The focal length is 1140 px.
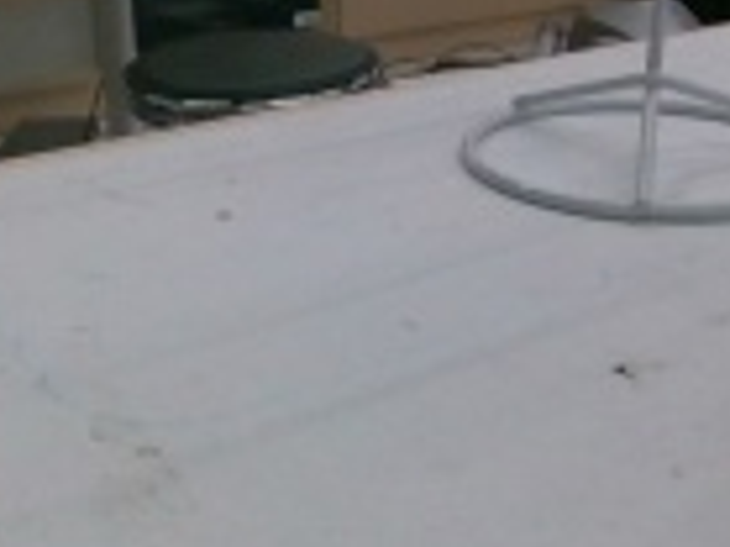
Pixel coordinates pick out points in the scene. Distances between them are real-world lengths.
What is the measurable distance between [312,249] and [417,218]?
4.3 centimetres

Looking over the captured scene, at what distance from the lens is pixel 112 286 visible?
329 millimetres

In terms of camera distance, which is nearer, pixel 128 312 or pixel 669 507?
pixel 669 507

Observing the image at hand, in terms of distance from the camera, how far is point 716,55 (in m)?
0.581

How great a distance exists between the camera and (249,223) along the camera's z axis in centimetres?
37.2

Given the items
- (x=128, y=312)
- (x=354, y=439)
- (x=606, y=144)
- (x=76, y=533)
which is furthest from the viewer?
(x=606, y=144)

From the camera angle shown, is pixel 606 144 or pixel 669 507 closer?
pixel 669 507

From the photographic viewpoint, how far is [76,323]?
305 mm

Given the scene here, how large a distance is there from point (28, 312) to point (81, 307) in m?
0.014

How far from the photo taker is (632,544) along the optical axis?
21.8cm

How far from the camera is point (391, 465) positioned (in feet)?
0.798

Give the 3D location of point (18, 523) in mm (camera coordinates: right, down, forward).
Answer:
(-68, 49, 225)

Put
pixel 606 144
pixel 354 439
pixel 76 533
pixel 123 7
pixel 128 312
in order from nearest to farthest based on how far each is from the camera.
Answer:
1. pixel 76 533
2. pixel 354 439
3. pixel 128 312
4. pixel 606 144
5. pixel 123 7

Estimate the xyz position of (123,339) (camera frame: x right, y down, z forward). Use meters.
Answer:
(-0.063, 0.017, 0.296)

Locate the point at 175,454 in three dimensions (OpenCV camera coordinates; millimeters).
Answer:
(-41, 39, 246)

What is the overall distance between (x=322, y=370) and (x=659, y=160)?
0.659ft

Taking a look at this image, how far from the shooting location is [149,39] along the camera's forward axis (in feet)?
9.143

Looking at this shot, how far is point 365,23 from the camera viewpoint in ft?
10.046

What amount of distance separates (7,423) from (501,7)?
10.402 ft

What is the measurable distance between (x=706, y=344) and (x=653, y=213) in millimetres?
86

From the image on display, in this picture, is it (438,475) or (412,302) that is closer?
(438,475)

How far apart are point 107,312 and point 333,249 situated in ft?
0.246

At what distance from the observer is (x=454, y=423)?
25.8 cm
